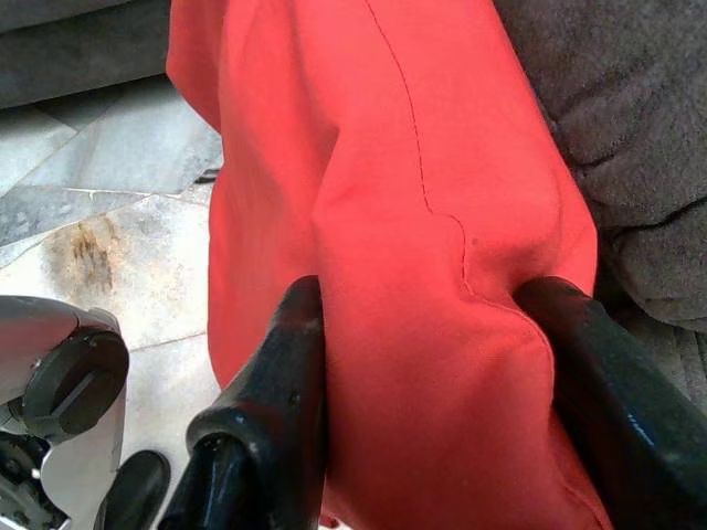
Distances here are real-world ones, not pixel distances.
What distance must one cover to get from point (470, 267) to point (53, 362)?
33.1 cm

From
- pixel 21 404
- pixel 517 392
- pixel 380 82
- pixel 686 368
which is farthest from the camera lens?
pixel 21 404

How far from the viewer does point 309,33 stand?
0.104 metres

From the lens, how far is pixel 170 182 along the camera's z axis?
2.549 ft

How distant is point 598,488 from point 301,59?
0.104 m

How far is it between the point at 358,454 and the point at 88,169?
904 millimetres

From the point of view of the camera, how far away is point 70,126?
2.839 ft

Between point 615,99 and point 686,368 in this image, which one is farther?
point 686,368

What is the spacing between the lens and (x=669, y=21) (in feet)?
0.331

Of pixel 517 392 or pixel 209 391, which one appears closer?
pixel 517 392

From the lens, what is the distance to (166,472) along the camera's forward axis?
555 millimetres

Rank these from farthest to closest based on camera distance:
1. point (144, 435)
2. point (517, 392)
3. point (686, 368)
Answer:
point (144, 435) → point (686, 368) → point (517, 392)

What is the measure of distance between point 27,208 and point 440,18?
902 mm

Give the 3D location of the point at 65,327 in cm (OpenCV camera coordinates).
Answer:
(-20.8, 4.9, 32.2)

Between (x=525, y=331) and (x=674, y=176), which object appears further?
(x=674, y=176)

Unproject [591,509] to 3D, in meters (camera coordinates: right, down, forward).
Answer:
(0.031, 0.033, 0.059)

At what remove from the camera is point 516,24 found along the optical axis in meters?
0.125

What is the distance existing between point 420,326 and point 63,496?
397 millimetres

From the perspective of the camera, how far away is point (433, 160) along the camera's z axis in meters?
0.083

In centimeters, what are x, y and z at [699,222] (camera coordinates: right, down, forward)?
(8.6, -0.9, 11.1)

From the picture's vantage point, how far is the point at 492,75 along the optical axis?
101 mm

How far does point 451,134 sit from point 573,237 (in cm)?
4.4

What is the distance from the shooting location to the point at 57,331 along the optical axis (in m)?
0.315
